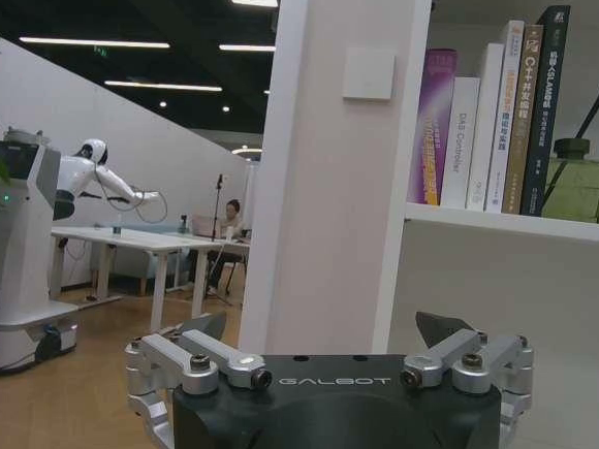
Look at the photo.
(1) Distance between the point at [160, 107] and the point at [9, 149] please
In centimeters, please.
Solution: Close to 471.6 cm.
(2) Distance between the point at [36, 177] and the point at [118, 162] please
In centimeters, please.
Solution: Close to 248.2 cm.
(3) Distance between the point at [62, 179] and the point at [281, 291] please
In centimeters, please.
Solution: Close to 235.6 cm.
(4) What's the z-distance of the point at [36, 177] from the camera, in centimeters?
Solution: It's about 221.2 cm away.
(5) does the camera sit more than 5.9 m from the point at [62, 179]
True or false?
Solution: False.
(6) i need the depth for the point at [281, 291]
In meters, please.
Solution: Approximately 0.753 m.
